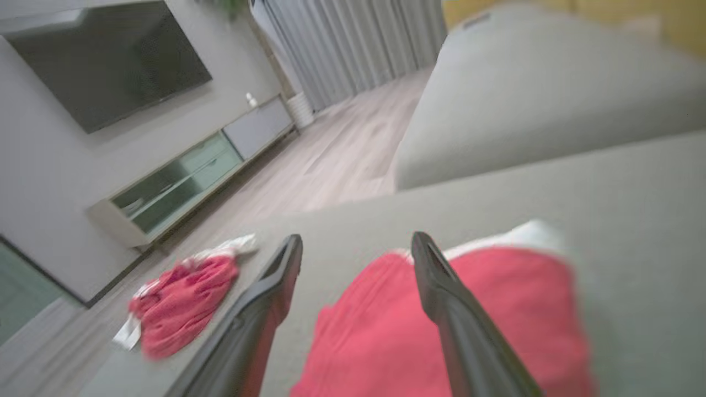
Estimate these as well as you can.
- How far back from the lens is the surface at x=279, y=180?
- The camera sees the surface at x=279, y=180 at a depth of 209.6 cm.
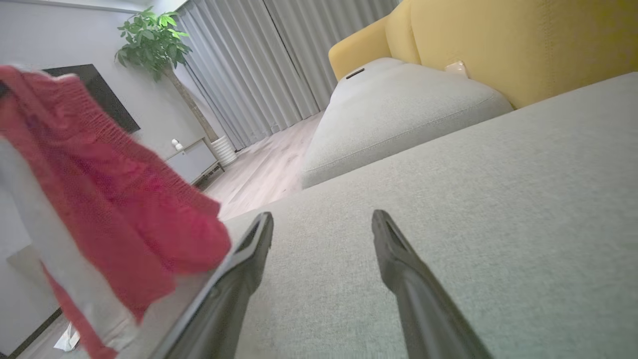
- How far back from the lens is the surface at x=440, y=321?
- The camera sees the surface at x=440, y=321 at a depth of 6.1 cm.
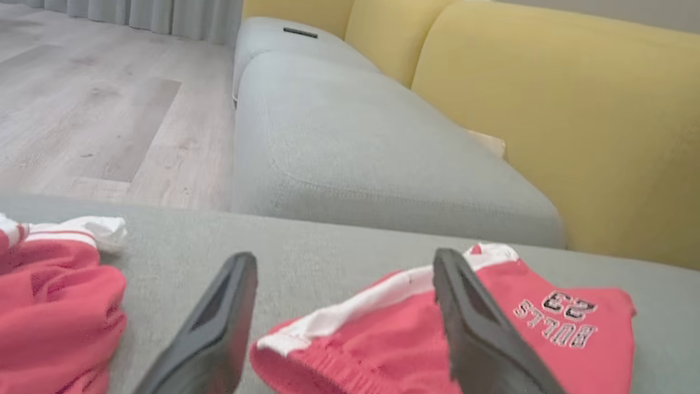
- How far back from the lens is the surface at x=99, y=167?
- The camera sees the surface at x=99, y=167 at a depth of 127.4 cm.
